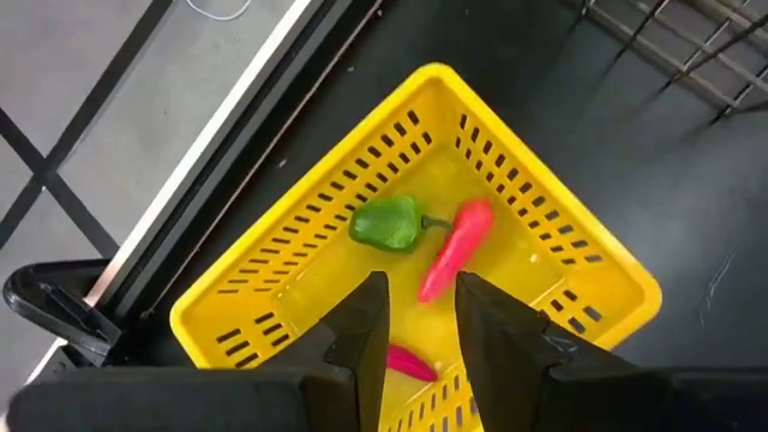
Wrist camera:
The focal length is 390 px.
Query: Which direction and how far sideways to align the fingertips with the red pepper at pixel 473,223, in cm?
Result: Right: 2.7 centimetres.
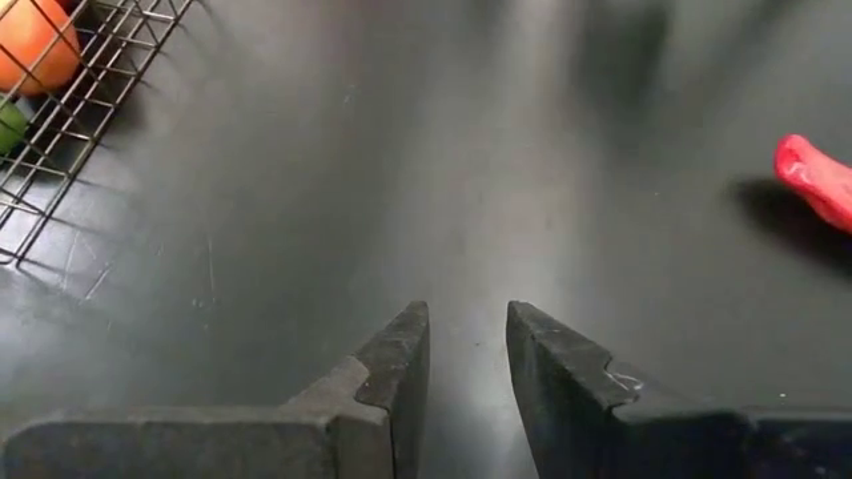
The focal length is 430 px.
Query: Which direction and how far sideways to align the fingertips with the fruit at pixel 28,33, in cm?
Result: Left: 25.4 centimetres.
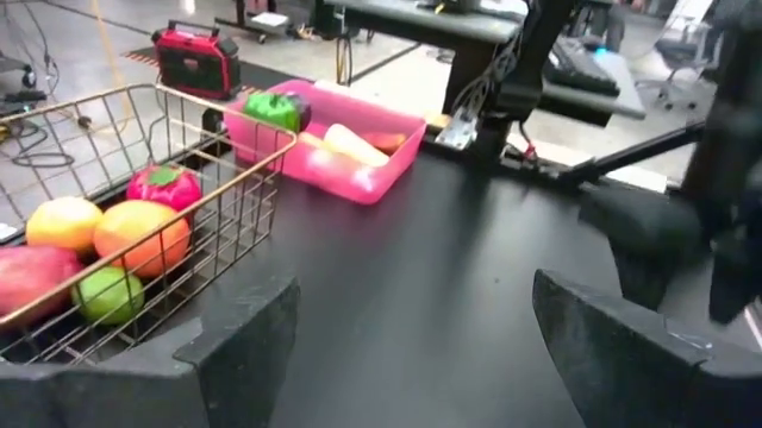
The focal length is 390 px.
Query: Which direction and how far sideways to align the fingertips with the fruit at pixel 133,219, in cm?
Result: Left: 23.3 centimetres.
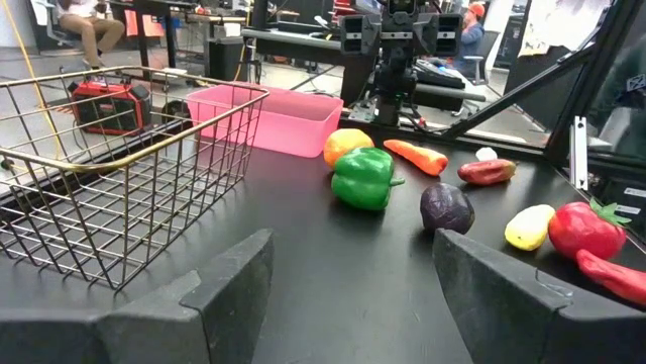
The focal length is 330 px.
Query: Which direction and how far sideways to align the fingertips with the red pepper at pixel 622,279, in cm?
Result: Right: 28.4 centimetres.
